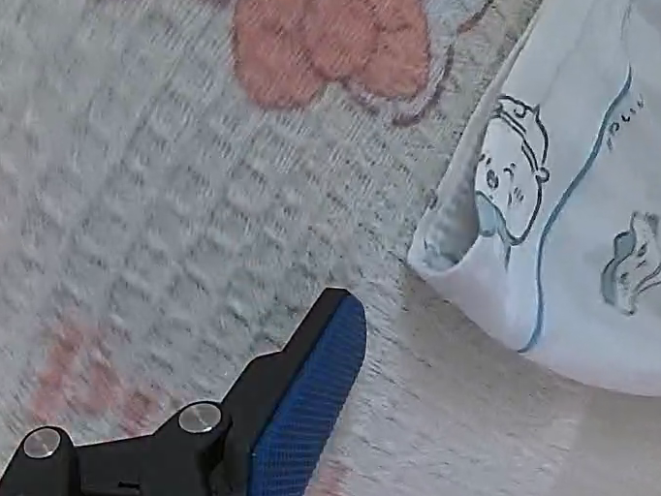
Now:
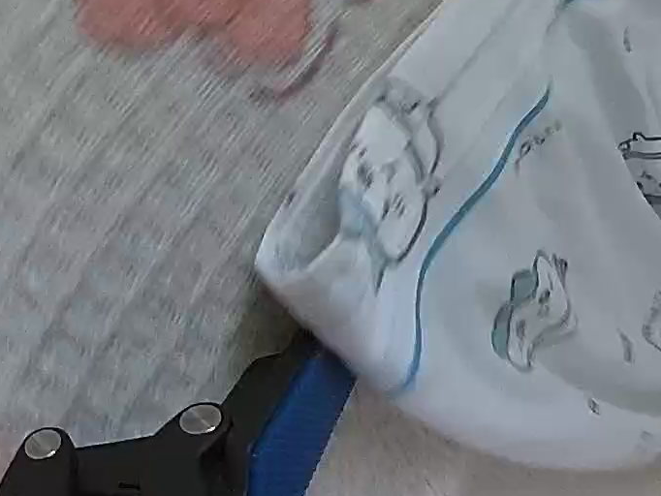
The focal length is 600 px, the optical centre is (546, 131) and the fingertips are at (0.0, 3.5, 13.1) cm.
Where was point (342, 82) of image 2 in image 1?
[463, 97]
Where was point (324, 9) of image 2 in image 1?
[440, 39]
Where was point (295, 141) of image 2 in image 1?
[432, 153]
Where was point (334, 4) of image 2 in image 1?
[448, 33]
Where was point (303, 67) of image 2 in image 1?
[430, 91]
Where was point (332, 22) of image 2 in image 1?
[448, 49]
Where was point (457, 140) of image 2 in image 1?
[560, 133]
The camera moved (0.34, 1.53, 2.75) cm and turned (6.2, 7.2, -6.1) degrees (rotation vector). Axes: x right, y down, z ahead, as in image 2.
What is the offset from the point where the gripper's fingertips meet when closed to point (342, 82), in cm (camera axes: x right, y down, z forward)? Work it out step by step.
Match in image 1: (463, 97)
Lens distortion: small
Corrected for the turn = (463, 97) rotated by (-6.2, -7.2, 6.1) degrees = (385, 149)
Shift in y = 149 - 82 = 67 px
Pixels from centre = 149 - 131 = 18 px
Depth = (focal length · move down - pixels from centre · move ahead) / shift = (600 · 1.53 - 18 · 2.75) / 67 = (918 - 49.5) / 67 = 868.5 / 67 = 13.0 cm
Right of the camera ≈ -4.6 cm
Down from the camera ≈ -1.1 cm
From the fingertips = (right, down, depth) - fingertips = (-4.6, -1.1, 13.0) - (0.0, 3.5, 13.1) = (-4.6, -4.6, -0.1) cm
Between the fingers? no
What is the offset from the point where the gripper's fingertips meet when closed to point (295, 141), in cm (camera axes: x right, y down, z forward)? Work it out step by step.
Match in image 1: (432, 153)
Lens distortion: significant, but it mostly cancels in the depth
Corrected for the turn = (432, 153) rotated by (-6.2, -7.2, 6.1) degrees = (345, 203)
Shift in y = 203 - 141 = 62 px
Pixels from centre = 203 - 131 = 72 px
Depth = (focal length · move down - pixels from centre · move ahead) / shift = (600 · 1.53 - 72 · 2.75) / 62 = (918 - 198) / 62 = 720 / 62 = 11.6 cm
Right of the camera ≈ -5.2 cm
Down from the camera ≈ 0.2 cm
From the fingertips = (right, down, depth) - fingertips = (-5.2, 0.2, 11.6) - (0.0, 3.5, 13.1) = (-5.2, -3.3, -1.5) cm
Between the fingers? no
